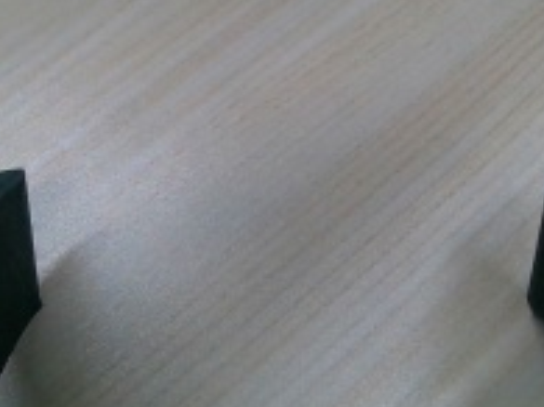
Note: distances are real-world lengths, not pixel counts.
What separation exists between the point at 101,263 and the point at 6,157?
4.0 centimetres

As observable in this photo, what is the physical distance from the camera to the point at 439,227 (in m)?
0.14

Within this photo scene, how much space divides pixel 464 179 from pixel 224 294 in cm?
6.5

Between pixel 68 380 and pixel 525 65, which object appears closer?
pixel 68 380

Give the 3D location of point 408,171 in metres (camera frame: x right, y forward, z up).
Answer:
(0.033, 0.152, 0.008)

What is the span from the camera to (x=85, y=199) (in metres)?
0.14

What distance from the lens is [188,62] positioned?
0.16 meters

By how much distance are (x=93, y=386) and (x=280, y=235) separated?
2.08 inches

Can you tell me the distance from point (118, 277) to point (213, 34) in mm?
74

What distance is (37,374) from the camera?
4.14 inches

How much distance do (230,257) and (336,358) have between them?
0.03 metres

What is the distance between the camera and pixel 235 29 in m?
0.17

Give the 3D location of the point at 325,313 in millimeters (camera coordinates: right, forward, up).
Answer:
(11, 135, -24)

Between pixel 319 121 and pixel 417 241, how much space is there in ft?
0.13

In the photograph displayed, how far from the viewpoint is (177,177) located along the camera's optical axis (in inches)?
5.80

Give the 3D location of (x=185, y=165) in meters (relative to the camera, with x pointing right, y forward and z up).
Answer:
(-0.022, 0.149, 0.009)

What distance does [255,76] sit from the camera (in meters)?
0.16

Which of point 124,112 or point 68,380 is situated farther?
point 124,112

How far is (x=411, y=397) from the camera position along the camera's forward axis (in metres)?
0.13

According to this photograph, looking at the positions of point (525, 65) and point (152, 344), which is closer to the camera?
point (152, 344)

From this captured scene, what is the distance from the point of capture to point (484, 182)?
0.496 ft
